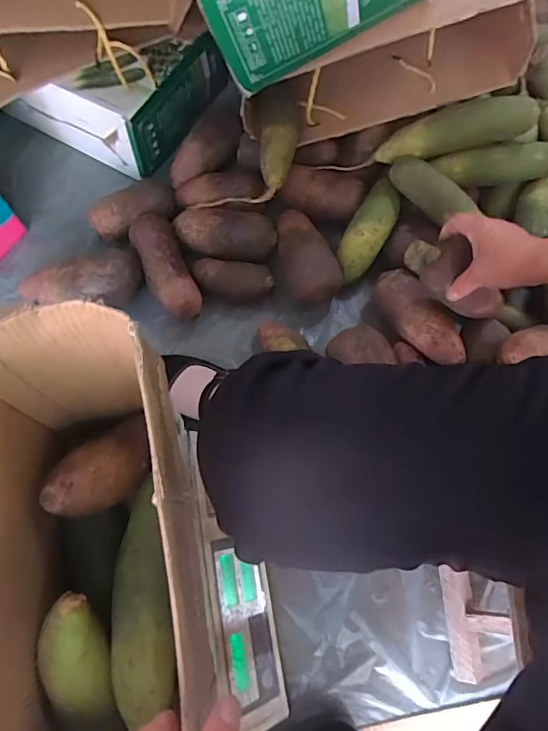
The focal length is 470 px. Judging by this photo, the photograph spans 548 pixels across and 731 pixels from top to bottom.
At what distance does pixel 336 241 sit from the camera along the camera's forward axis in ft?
2.588

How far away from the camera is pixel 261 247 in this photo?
713 mm

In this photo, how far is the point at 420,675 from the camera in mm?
574

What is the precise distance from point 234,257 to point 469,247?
0.342 metres

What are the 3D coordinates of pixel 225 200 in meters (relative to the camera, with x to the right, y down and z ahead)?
(-0.075, -0.254, 0.716)

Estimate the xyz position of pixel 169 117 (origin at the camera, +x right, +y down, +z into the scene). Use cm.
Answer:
(-17.0, -40.5, 76.0)

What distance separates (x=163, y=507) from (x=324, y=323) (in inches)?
19.15

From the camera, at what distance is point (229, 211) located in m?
0.710

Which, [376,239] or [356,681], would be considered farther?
[376,239]

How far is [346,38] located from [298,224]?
24.1 centimetres

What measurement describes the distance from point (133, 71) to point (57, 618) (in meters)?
0.731

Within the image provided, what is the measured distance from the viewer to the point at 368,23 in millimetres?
565

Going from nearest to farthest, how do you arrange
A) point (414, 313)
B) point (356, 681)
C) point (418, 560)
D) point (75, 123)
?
point (418, 560), point (356, 681), point (414, 313), point (75, 123)

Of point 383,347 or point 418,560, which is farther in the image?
point 383,347

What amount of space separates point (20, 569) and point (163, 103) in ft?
2.220

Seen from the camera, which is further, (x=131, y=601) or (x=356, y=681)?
(x=356, y=681)

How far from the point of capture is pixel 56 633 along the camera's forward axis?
35.4 cm

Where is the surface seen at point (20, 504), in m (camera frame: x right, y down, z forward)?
(-0.218, 0.119, 0.400)

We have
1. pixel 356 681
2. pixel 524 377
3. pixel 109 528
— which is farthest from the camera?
pixel 356 681

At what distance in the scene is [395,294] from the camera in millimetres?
674

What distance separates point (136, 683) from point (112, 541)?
0.151m

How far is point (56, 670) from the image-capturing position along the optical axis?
0.359 metres

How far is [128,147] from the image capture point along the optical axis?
0.735 metres
